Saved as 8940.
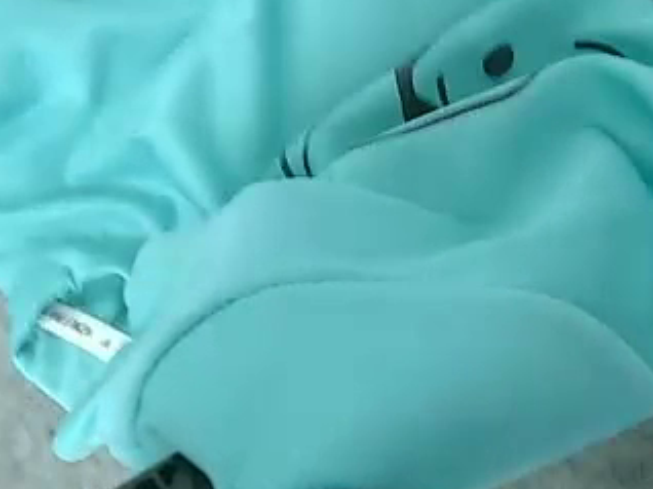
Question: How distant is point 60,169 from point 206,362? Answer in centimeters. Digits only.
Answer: 15.4

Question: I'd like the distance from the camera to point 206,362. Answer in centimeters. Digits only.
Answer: 13.4

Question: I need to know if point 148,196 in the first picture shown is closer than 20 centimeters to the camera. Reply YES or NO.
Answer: NO

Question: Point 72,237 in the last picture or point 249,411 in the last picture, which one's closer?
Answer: point 249,411 in the last picture

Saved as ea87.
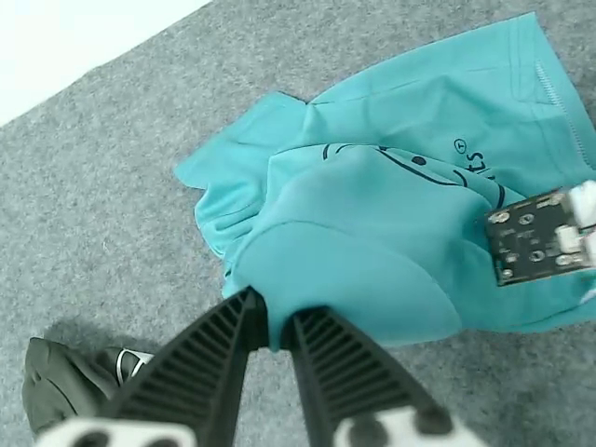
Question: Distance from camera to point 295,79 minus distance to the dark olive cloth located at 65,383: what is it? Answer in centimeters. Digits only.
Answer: 6.3

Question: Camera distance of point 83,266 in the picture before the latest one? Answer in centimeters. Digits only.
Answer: 26.0

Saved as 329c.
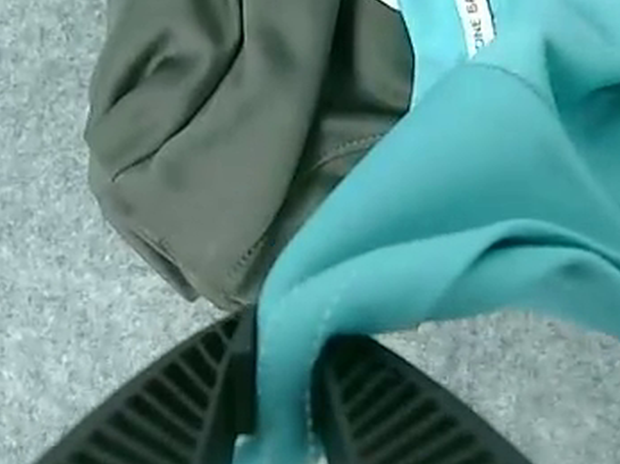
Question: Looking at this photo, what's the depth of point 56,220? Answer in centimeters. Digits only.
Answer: 32.2

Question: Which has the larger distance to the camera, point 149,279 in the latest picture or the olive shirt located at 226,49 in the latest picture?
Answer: point 149,279 in the latest picture

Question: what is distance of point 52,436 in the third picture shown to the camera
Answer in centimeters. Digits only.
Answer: 32.4

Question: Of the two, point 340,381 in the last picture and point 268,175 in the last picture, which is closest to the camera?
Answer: point 340,381 in the last picture

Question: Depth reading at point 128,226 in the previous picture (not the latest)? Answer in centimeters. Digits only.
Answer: 37.8

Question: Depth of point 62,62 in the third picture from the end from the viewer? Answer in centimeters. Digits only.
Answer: 27.1

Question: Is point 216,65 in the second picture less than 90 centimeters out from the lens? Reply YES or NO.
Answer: YES

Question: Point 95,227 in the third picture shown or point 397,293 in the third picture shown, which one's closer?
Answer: point 397,293 in the third picture shown

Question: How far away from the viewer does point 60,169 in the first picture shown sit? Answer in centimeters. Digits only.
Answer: 27.0

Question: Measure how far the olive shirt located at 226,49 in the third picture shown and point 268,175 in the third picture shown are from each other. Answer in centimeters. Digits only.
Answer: 4.3

